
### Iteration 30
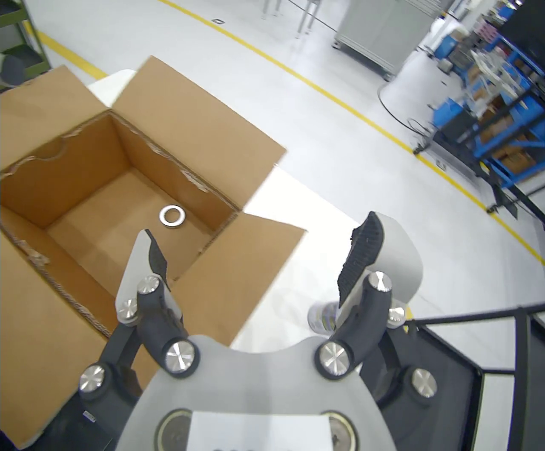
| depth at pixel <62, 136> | 31 centimeters |

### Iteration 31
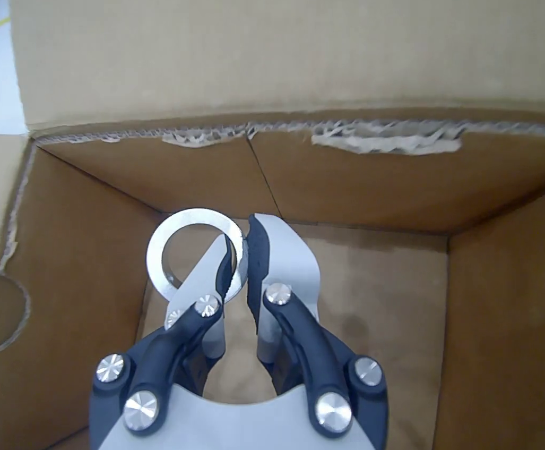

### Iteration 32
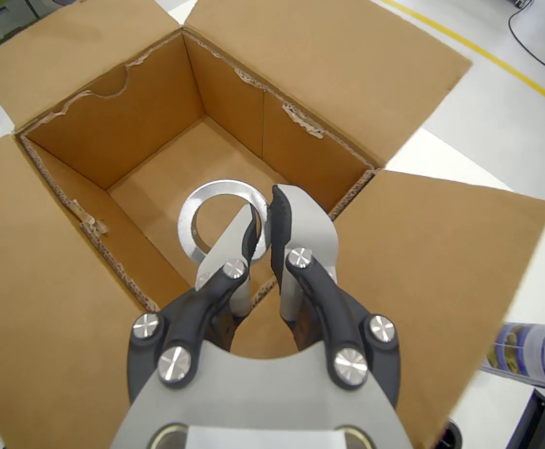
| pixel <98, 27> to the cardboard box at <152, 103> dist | 10 centimeters |
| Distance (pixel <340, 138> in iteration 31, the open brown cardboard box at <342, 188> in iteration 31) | 6 centimeters |
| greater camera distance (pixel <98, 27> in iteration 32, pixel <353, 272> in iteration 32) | pixel <98, 27> in iteration 32 |
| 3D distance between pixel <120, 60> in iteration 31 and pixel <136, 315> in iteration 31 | 23 centimeters |
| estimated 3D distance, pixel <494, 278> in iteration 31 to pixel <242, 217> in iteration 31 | 20 centimeters |
